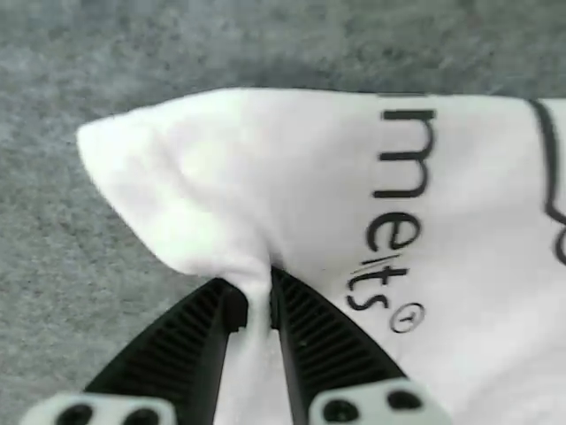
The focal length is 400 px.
distance the white shirt at (292, 186) and the spot at pixel (193, 216)
[cm] The actual distance between the white shirt at (292, 186) and the spot at pixel (193, 216) is close to 2.7 cm.
The spot at pixel (455, 65) vs the spot at pixel (14, 228), which is nearer the lens? Depth-wise, of the spot at pixel (455, 65) and the spot at pixel (14, 228), the nearer is the spot at pixel (455, 65).
I'd like the distance from the camera to the white shirt at (292, 186). [cm] From where the picture was taken, the white shirt at (292, 186) is about 10.2 cm away.
Please report the distance between the lens and the spot at pixel (193, 216). [cm] From the viewpoint of this photo, the spot at pixel (193, 216) is 10.5 cm away.
Can you measure the spot at pixel (423, 118) to the spot at pixel (406, 383) in cm? The actual distance between the spot at pixel (423, 118) and the spot at pixel (406, 383) is close to 5.8 cm.
